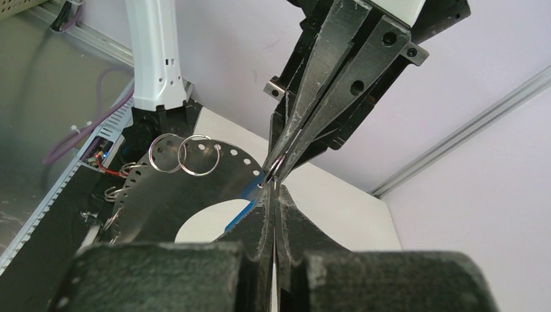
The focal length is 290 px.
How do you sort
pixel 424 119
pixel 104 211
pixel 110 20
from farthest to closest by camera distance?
1. pixel 424 119
2. pixel 110 20
3. pixel 104 211

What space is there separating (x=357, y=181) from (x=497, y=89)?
1.581 ft

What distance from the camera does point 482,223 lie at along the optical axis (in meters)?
0.72

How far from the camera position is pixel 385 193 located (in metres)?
1.02

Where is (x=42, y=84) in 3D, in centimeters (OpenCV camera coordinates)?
(-40.8, -12.5, 50.0)

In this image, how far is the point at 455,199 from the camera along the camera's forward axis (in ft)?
2.63

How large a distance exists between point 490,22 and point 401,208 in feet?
1.87

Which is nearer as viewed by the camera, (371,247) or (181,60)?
(181,60)

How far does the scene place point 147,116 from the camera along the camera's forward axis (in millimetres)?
416

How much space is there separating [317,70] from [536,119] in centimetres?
83.1

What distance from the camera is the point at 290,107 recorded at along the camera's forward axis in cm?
20.4

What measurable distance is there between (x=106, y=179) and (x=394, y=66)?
44.9 centimetres

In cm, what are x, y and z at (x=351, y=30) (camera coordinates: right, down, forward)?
(4.5, -7.4, 17.0)

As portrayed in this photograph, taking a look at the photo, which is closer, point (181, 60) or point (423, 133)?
point (181, 60)

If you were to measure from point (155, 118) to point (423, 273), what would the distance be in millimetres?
428

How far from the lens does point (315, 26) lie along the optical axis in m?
0.19

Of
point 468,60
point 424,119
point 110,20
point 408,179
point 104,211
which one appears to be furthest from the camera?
point 408,179

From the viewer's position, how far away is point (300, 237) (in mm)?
82

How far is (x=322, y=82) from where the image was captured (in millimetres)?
175

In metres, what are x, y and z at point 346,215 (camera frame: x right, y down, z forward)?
(0.201, 0.169, 0.808)

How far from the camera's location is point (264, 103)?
79.7 cm

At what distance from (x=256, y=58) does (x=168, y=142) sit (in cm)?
60.2
